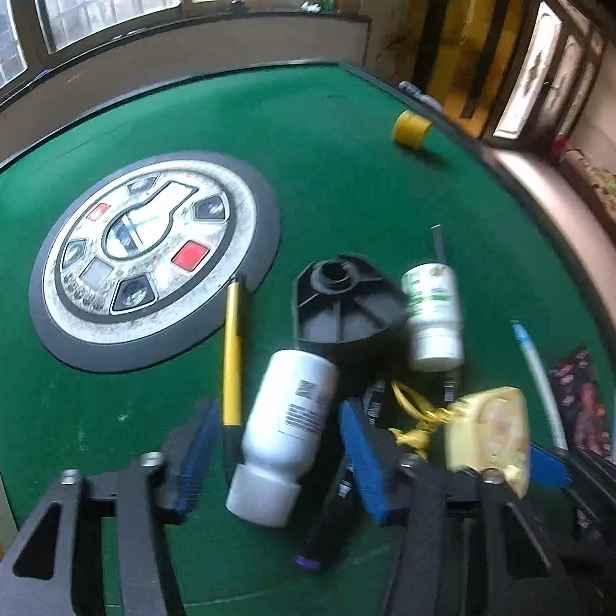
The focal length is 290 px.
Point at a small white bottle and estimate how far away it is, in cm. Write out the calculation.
Location: (294, 398)
Endpoints: (245, 427), (317, 449)
Apparent span = sqrt((317 - 245)**2 + (449 - 427)**2) = 75 px
True span ~ 3.4 cm
Distance = focal length * true span / apparent span = 290 * 3.4 / 75 = 13.1 cm
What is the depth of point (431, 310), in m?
0.141
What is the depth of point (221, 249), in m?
0.196
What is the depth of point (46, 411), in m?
0.147
